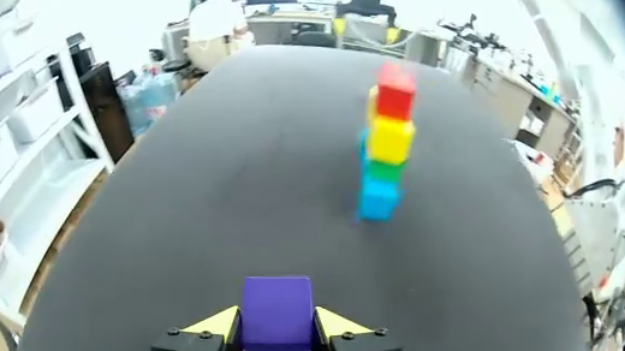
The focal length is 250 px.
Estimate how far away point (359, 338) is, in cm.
7.9
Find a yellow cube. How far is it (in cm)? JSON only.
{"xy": [391, 136], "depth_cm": 17.7}
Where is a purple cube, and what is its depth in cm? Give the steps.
Location: (277, 304)
Edge pixels: (240, 314), (313, 314)
Apparent size = 313 - 240 = 73 px
Actual size: about 3.0 cm
Depth = focal length * actual size / apparent size = 250 * 3.0 / 73 = 10.3 cm
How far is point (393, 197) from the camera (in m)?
0.207
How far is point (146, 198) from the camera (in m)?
0.254
